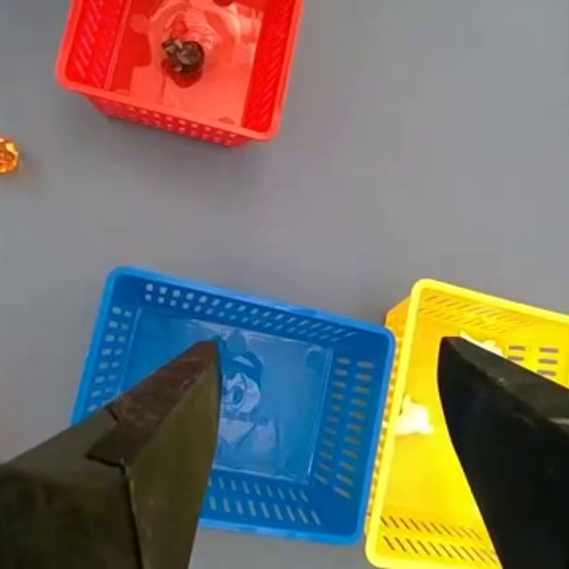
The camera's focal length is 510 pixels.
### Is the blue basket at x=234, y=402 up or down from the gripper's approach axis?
Move the gripper down.

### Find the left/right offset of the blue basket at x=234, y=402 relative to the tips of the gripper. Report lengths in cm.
About 3.7 cm to the left, I think.

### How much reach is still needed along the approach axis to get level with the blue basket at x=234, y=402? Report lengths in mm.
That'd be 166 mm.

